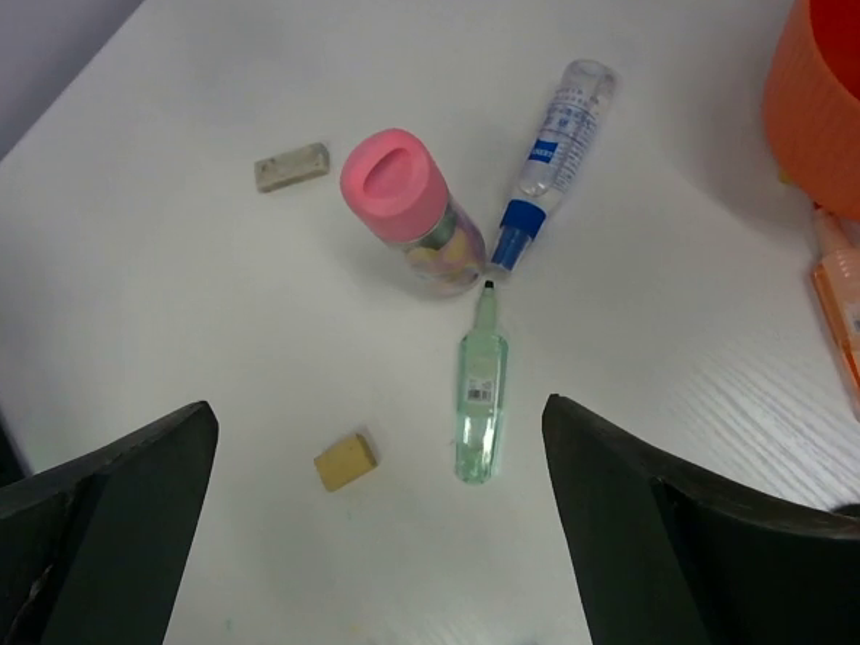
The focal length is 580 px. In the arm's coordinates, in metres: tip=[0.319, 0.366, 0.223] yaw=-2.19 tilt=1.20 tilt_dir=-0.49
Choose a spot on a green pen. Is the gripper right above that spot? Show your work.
Green pen: pixel (484, 349)
Going straight down, the gripper lands at: (498, 468)
Error right in the picture: about -0.002 m
Error up in the picture: about 0.065 m
Picture right, in the arm's axes = (cos(yaw), sin(yaw)) = (cos(-2.19), sin(-2.19)) = (-0.580, -0.814)
Picture up, in the arm's axes = (-sin(yaw), cos(yaw)) = (0.814, -0.580)
Move = error right * picture right + error up * picture up = -0.002 * (-0.580, -0.814) + 0.065 * (0.814, -0.580) = (0.054, -0.036) m
Goal = tip + move = (0.319, 0.366) + (0.054, -0.036) = (0.373, 0.330) m
Distance to move = sqrt(0.054^2 + (-0.036)^2) = 0.065 m
Lined up (within 0.02 m)? 0.065 >= 0.02, so no
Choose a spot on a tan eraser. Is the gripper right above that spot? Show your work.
Tan eraser: pixel (347, 459)
Going straight down, the gripper lands at: (498, 468)
Error right in the picture: about -0.088 m
Error up in the picture: about 0.007 m
Picture right, in the arm's axes = (cos(yaw), sin(yaw)) = (cos(-2.19), sin(-2.19)) = (-0.580, -0.814)
Picture up, in the arm's axes = (-sin(yaw), cos(yaw)) = (0.814, -0.580)
Move = error right * picture right + error up * picture up = -0.088 * (-0.580, -0.814) + 0.007 * (0.814, -0.580) = (0.057, 0.068) m
Goal = tip + move = (0.319, 0.366) + (0.057, 0.068) = (0.376, 0.434) m
Distance to move = sqrt(0.057^2 + 0.068^2) = 0.089 m
Lined up (within 0.02 m)? 0.089 >= 0.02, so no
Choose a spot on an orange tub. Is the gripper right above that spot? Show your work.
Orange tub: pixel (812, 84)
Going straight down, the gripper lands at: (498, 468)
Error right in the picture: about 0.155 m
Error up in the picture: about 0.146 m
Picture right, in the arm's axes = (cos(yaw), sin(yaw)) = (cos(-2.19), sin(-2.19)) = (-0.580, -0.814)
Picture up, in the arm's axes = (-sin(yaw), cos(yaw)) = (0.814, -0.580)
Move = error right * picture right + error up * picture up = 0.155 * (-0.580, -0.814) + 0.146 * (0.814, -0.580) = (0.029, -0.211) m
Goal = tip + move = (0.319, 0.366) + (0.029, -0.211) = (0.348, 0.155) m
Distance to move = sqrt(0.029^2 + (-0.211)^2) = 0.213 m
Lined up (within 0.02 m)? 0.213 >= 0.02, so no
